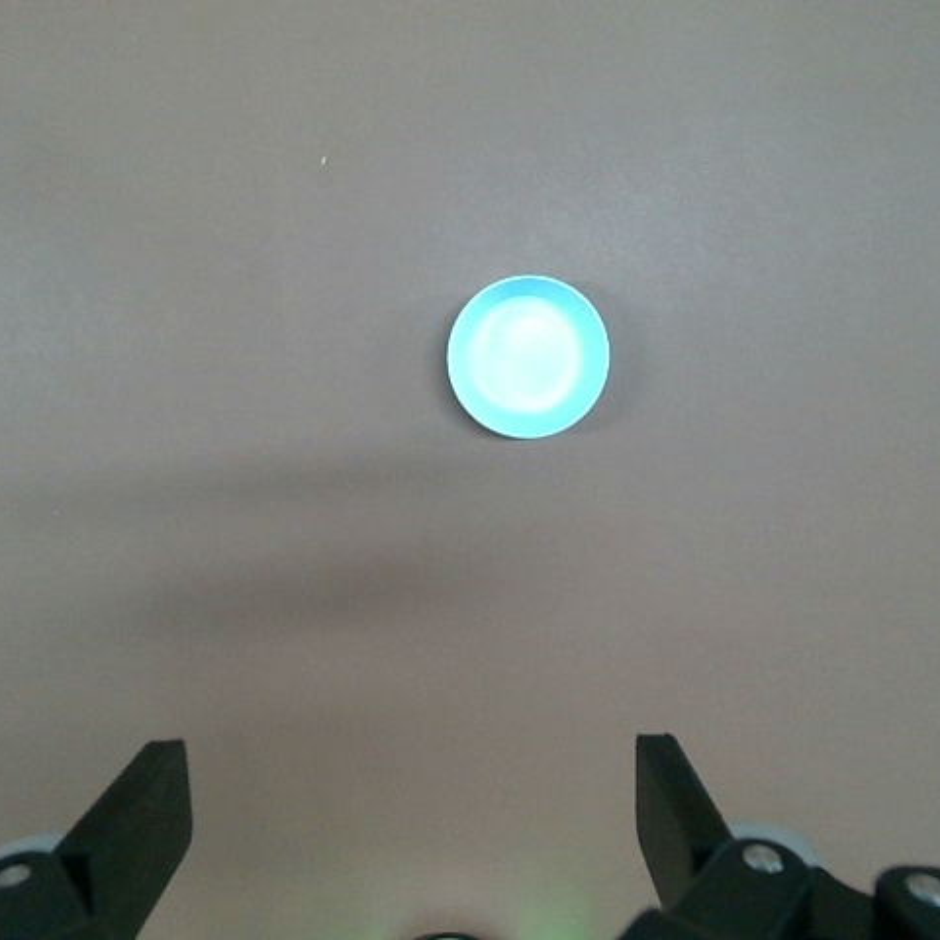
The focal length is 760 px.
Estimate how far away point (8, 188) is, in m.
0.590
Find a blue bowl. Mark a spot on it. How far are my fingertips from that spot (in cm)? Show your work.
Where the fingertips would meet: at (413, 749), depth ≈ 16.4 cm
Blue bowl: at (527, 357), depth ≈ 59.1 cm
Ahead = object depth - fingertip depth = 59.1 - 16.4 = 42.7 cm
Right of the fingertips ≈ 6.1 cm
Down from the fingertips ≈ -15.0 cm
Straight-line distance = √(ahead² + right² + down²) = √(42.7² + 6.1² + (-15.0)²) = 45.7 cm
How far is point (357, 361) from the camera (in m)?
0.607
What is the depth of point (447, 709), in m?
0.656
